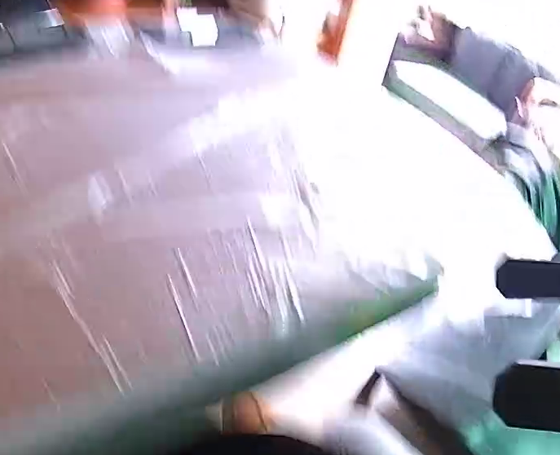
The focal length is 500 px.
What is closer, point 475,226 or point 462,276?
point 462,276

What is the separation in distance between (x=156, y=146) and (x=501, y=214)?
28.1cm

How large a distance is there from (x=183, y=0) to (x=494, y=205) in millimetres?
1641

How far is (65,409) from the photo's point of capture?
16.5 centimetres

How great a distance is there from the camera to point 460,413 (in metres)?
0.54

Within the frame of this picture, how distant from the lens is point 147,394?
0.16 metres

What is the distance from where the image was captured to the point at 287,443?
287mm

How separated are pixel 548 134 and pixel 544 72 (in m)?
0.34

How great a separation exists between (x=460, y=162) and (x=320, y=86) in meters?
0.15

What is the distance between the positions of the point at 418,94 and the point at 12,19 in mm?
1791

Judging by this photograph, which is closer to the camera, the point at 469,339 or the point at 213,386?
the point at 213,386

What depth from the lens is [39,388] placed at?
168mm

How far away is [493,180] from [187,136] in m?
0.28

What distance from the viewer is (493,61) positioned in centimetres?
247.1

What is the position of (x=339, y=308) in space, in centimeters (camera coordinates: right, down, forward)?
(2.7, 3.5, 22.3)

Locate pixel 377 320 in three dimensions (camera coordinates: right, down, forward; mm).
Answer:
(47, 42, 234)

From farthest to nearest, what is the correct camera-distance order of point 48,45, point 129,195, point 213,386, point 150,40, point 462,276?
point 150,40
point 48,45
point 462,276
point 129,195
point 213,386

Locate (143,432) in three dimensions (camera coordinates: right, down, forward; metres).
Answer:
(-0.047, 0.072, 0.162)

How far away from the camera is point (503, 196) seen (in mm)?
426

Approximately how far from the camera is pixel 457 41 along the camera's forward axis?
260.5 cm

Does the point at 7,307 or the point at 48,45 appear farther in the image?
the point at 48,45

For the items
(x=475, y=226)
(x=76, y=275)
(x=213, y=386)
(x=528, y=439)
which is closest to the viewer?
(x=213, y=386)

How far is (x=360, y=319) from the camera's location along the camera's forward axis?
22.5 cm
